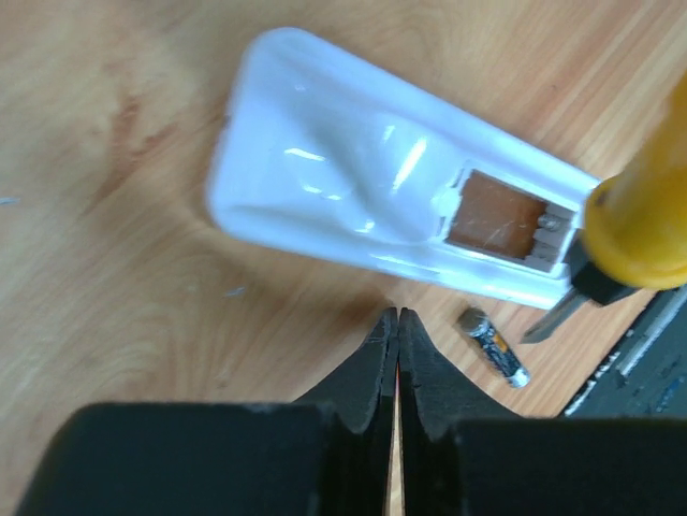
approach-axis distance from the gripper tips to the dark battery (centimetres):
0.5
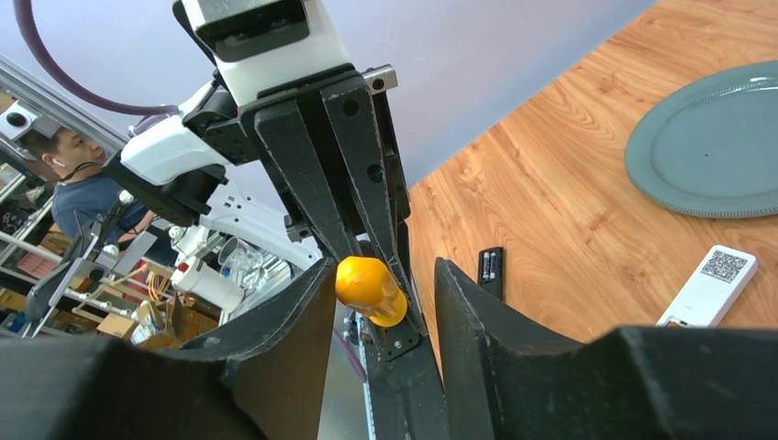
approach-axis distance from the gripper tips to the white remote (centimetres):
10.2
